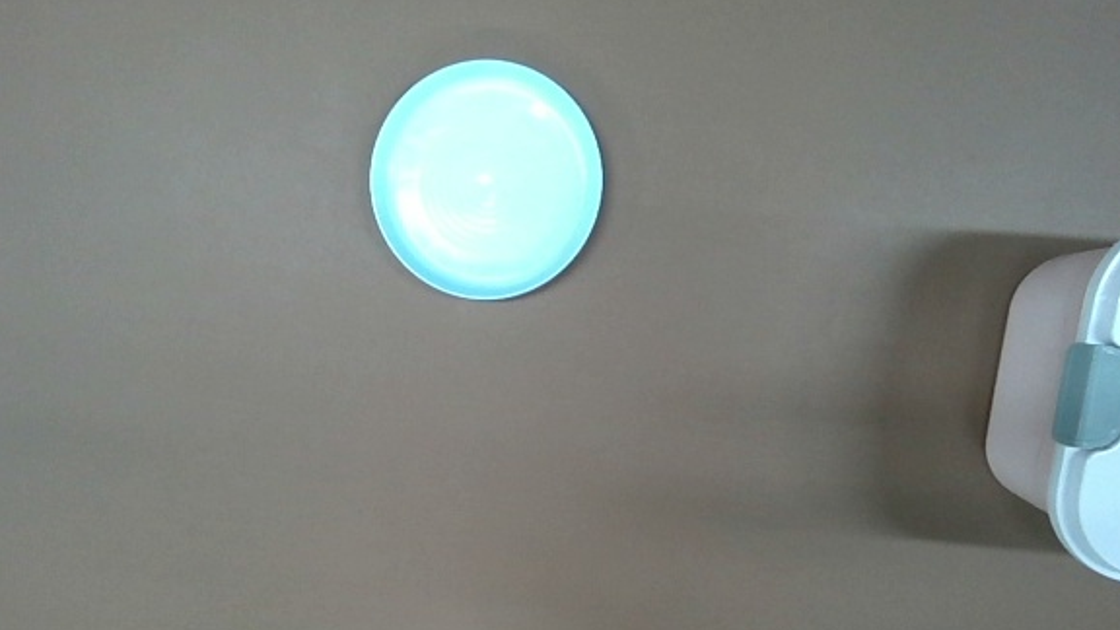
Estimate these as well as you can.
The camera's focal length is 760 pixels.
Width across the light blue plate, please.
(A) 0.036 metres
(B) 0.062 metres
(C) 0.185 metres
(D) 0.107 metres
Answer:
C
